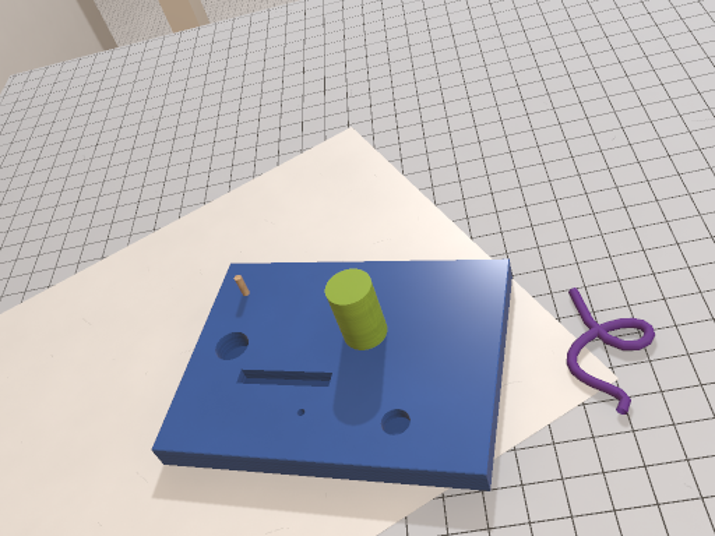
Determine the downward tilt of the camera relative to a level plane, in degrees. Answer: 44°
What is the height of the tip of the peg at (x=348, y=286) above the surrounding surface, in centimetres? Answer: 4.2 cm
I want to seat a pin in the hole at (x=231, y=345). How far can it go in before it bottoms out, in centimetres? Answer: 1.5 cm
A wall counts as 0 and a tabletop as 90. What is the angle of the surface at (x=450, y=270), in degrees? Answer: 90°
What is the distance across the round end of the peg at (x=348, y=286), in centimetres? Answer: 2.7 cm
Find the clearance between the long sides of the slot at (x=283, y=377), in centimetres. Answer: 1.0 cm
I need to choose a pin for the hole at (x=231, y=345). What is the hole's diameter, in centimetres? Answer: 2.2 cm
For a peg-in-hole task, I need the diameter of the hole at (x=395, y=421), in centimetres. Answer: 1.6 cm
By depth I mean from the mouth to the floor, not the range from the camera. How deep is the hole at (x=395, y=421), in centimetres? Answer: 0.8 cm
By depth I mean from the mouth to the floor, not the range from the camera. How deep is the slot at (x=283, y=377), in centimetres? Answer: 0.9 cm
